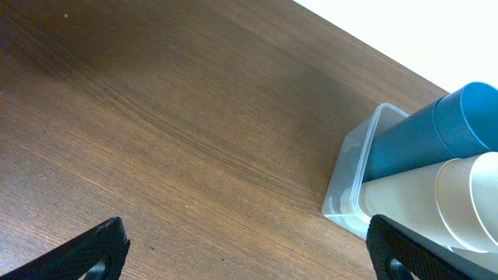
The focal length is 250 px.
Query: How far the fingers are from the blue cup seen at (x=448, y=131), in centimeters? Format: JSON
Result: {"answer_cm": 27.7}
